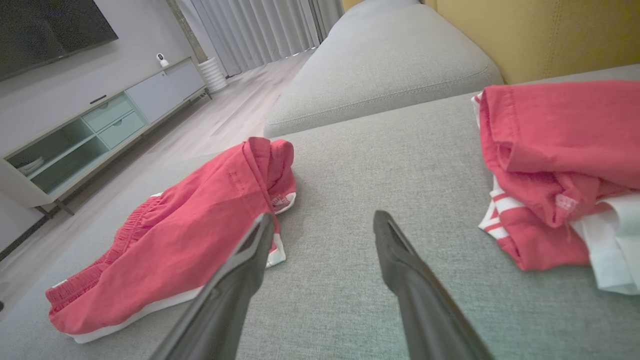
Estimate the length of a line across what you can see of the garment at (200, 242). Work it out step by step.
True size ≈ 26.0 cm
Edge pixels: (58, 330), (295, 184)
Size in pixels = √((295 − 58)² + (330 − 184)²) = 278 px
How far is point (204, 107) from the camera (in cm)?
276.1
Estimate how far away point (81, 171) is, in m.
1.715
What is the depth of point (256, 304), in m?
0.188
